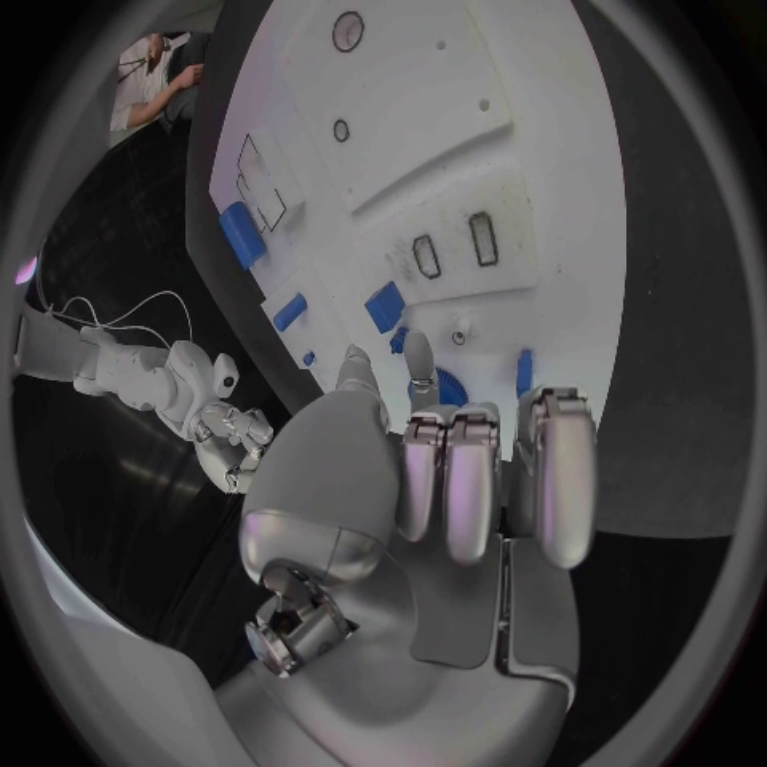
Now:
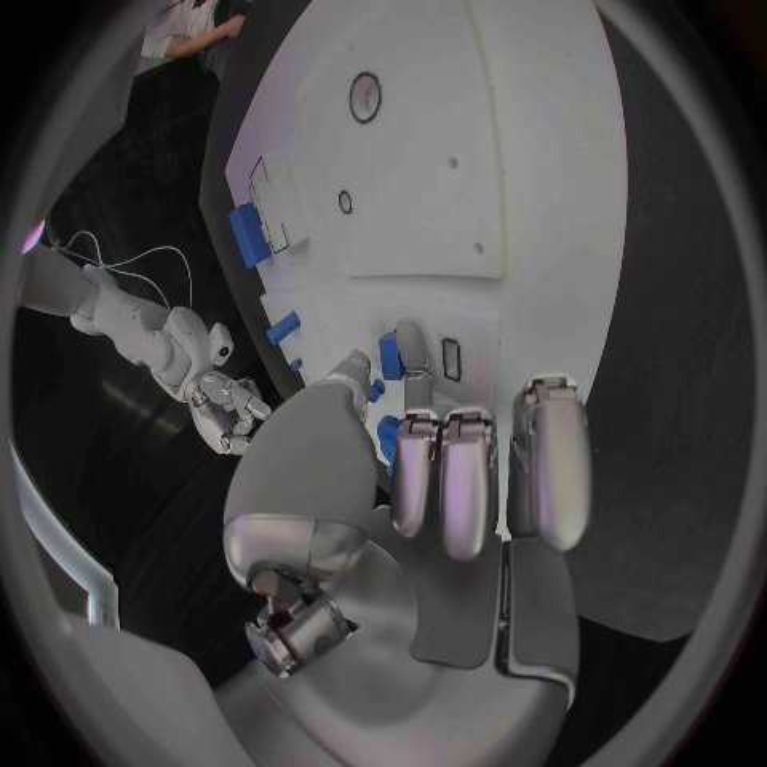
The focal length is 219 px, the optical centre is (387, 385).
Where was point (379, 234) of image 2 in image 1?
[381, 141]
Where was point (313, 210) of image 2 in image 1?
[307, 167]
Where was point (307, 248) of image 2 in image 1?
[304, 215]
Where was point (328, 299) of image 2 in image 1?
[333, 259]
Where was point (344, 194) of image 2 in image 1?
[339, 123]
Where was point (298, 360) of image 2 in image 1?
[309, 354]
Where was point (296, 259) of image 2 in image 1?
[293, 236]
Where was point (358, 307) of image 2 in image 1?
[369, 239]
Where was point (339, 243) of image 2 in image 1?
[339, 178]
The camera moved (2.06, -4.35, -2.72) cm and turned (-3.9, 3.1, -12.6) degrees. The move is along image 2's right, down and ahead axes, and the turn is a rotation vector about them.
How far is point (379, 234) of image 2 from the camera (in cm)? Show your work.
In image 1: (381, 141)
Lens distortion: too large to triangulate
Depth ~ 11.0 cm
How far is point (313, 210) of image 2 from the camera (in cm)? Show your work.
In image 1: (307, 167)
Lens distortion: too large to triangulate
Depth ~ 14.2 cm
